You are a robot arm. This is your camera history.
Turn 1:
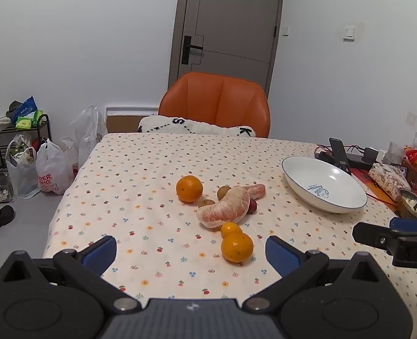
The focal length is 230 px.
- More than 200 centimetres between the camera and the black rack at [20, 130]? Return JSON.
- {"answer": false}
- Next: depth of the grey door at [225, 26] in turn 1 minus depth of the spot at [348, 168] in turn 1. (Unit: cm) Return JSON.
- {"answer_cm": 97.0}
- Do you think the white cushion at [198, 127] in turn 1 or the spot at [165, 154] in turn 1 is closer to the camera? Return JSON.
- {"answer": "spot at [165, 154] in turn 1"}
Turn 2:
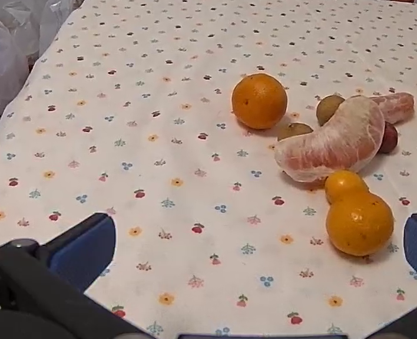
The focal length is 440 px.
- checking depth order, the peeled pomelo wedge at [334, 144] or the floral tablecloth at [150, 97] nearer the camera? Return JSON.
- {"answer": "peeled pomelo wedge"}
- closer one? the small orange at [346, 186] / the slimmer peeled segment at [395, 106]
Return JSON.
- {"answer": "small orange"}
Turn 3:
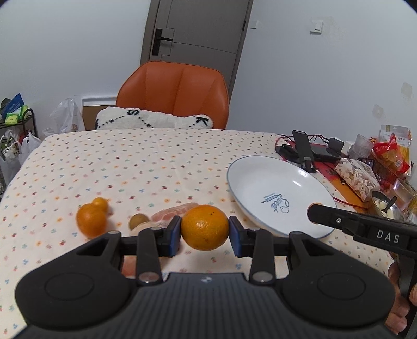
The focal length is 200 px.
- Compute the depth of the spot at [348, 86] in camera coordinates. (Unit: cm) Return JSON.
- {"answer_cm": 71.8}
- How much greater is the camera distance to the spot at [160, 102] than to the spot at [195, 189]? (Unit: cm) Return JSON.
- {"answer_cm": 46.5}
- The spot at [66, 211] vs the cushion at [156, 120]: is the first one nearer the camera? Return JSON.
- {"answer": true}
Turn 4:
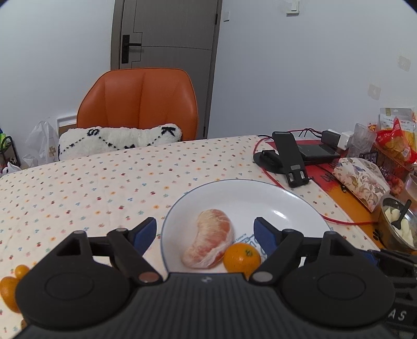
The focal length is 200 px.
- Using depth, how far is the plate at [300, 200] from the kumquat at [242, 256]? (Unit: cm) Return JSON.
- {"answer_cm": 13.2}
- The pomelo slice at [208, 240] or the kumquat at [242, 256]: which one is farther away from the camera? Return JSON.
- {"answer": "pomelo slice"}
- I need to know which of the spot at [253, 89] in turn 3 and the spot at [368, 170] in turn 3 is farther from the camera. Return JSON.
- {"answer": "spot at [253, 89] in turn 3"}
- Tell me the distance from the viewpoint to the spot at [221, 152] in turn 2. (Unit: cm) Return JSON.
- {"answer_cm": 31.3}
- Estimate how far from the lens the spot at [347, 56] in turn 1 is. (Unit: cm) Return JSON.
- {"answer_cm": 103.5}
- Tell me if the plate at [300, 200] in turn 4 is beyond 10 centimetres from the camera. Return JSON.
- {"answer": true}
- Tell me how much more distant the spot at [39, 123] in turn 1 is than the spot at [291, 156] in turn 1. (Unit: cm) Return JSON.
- {"answer_cm": 85.8}
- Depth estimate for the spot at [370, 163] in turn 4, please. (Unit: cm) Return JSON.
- {"answer_cm": 33.5}
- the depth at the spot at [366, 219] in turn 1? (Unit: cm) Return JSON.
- {"answer_cm": 38.7}
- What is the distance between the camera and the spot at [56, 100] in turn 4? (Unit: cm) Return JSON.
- {"answer_cm": 111.3}
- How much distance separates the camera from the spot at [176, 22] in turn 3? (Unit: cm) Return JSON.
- {"answer_cm": 120.9}
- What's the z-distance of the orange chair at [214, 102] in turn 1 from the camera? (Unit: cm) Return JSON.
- {"answer_cm": 98.3}
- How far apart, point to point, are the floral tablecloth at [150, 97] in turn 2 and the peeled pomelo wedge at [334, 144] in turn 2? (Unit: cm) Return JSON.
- {"answer_cm": 16.0}
